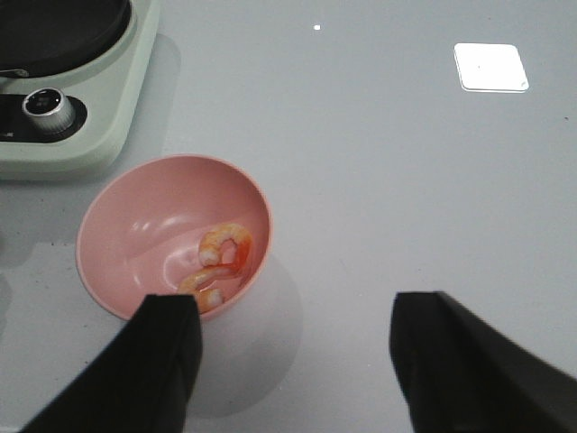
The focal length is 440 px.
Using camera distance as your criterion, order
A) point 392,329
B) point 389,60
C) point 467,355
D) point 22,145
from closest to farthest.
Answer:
point 467,355, point 392,329, point 22,145, point 389,60

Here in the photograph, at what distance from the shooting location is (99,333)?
0.333 meters

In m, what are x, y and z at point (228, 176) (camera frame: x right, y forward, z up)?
(-0.045, 0.348, 0.023)

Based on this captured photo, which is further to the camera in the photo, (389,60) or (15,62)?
(389,60)

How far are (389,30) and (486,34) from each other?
109 millimetres

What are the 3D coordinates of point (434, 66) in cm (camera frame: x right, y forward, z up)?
(16.0, 48.2, 15.0)

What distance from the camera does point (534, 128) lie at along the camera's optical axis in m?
0.435

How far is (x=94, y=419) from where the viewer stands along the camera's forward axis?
0.071m

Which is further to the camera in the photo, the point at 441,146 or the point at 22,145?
the point at 441,146

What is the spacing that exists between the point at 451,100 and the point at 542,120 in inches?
3.46

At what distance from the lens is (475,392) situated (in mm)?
81

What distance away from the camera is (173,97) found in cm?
45.9

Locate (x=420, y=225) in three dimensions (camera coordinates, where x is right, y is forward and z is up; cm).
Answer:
(11.4, 37.8, -1.7)

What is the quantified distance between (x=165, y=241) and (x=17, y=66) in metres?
0.195

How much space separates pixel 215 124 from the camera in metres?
0.441

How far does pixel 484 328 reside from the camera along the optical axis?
0.091 m

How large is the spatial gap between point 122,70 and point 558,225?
1.307ft

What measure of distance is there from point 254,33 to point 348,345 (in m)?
0.362

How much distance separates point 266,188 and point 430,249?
15.0 cm

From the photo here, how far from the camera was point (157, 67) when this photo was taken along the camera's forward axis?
0.482 meters

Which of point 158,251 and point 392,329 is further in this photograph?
point 158,251

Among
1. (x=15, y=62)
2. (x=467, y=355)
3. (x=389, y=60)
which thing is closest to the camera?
(x=467, y=355)

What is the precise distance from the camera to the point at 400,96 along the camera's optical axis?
45.9cm
